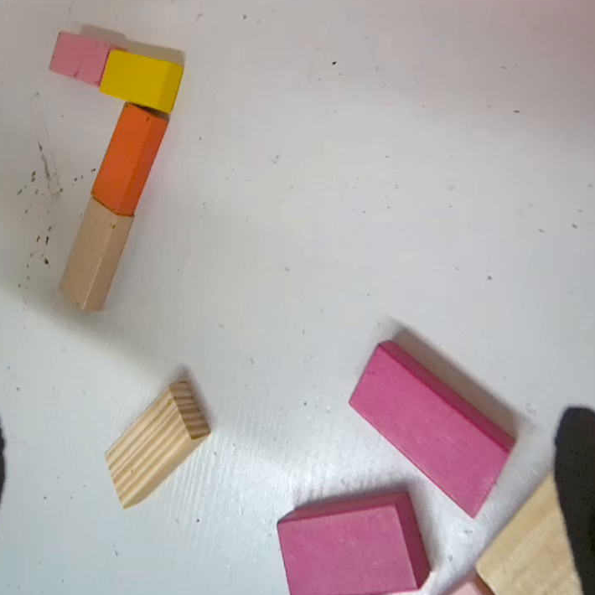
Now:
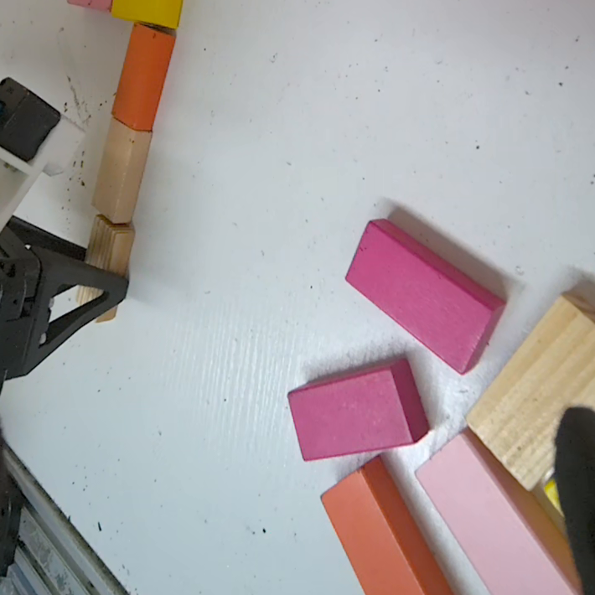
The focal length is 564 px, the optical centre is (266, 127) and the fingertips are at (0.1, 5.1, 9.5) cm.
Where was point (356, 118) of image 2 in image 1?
[362, 232]
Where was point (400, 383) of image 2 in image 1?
[404, 521]
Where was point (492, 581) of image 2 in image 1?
out of view
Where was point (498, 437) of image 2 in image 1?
[510, 590]
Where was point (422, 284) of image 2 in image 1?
[431, 416]
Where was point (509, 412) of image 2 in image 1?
[523, 563]
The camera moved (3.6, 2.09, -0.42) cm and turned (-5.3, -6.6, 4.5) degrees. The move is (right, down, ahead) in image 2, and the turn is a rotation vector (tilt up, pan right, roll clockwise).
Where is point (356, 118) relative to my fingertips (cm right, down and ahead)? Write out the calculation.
In image 1: (362, 232)
Lens distortion: small
Without the rotation = (362, 232) rotated by (5.3, 6.6, -4.5) degrees = (435, 170)
Disparity in x = 435 - 356 = 79 px
Pixels from centre = 435 - 266 = 169 px
Depth = (focal length * move right - pixels from centre * move ahead) / disparity = (564 * 3.6 - 169 * (-0.42)) / 79 = (2030.4 - (-70.98)) / 79 = 2101.38 / 79 = 26.6 cm
Right of the camera = (x - centre x) * depth / focal length = (356 - 266) * 26.6 / 564 = 4.2 cm
Down from the camera = (y - centre y) * depth / focal length = (118 - 127) * 26.6 / 564 = -0.4 cm
Offset = (right, down, depth) - fingertips = (4.2, -0.4, 26.6) - (0.1, 5.1, 9.5) = (4.1, -5.5, 17.1) cm
Would the fingertips close on that exact spot? no
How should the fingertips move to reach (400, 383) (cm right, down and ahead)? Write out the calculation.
In image 1: (404, 521)
Lens distortion: small
Without the rotation = (404, 521) rotated by (5.3, 6.6, -4.5) degrees = (493, 447)
Disparity in x = 493 - 400 = 93 px
Pixels from centre = 493 - 266 = 227 px
Depth = (focal length * move right - pixels from centre * move ahead) / disparity = (564 * 3.6 - 227 * (-0.42)) / 93 = (2030.4 - (-95.34)) / 93 = 2125.74 / 93 = 22.9 cm
Right of the camera: about 5.4 cm
Down from the camera: about 9.7 cm
Offset = (right, down, depth) - fingertips = (5.4, 9.7, 22.9) - (0.1, 5.1, 9.5) = (5.3, 4.6, 13.4) cm
Would the fingertips close on that exact spot? no
